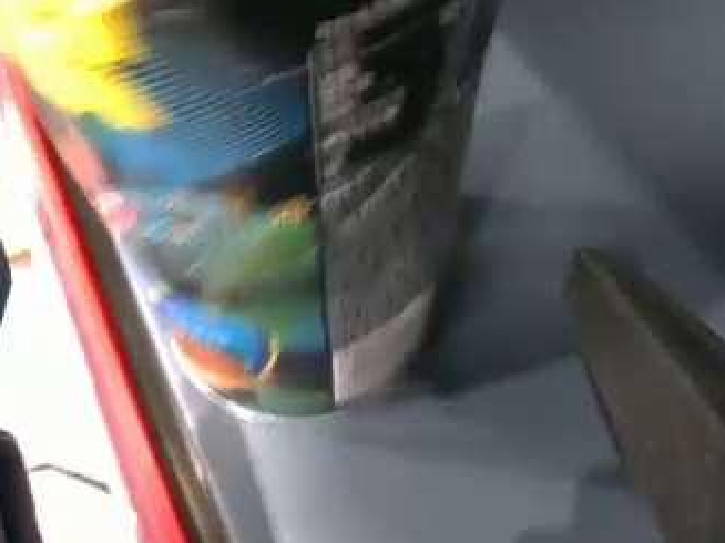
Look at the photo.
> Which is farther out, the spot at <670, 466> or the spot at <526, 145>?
the spot at <526, 145>
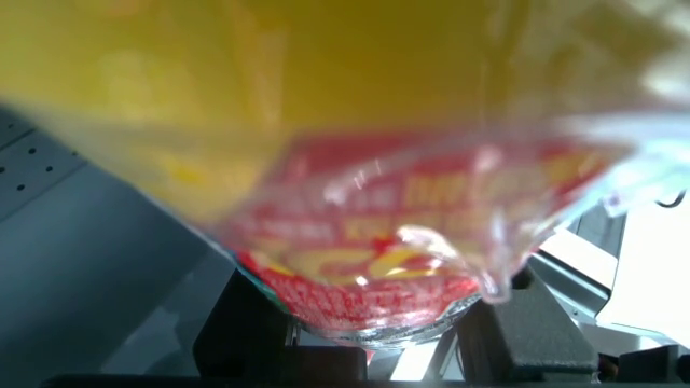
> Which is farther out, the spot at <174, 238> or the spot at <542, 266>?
the spot at <542, 266>
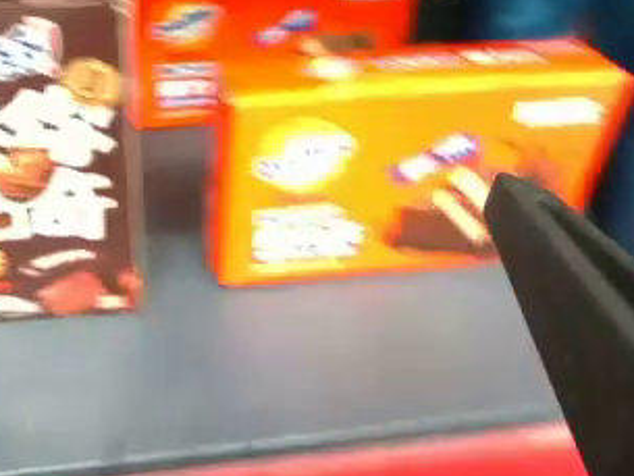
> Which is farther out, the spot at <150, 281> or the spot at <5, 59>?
the spot at <150, 281>
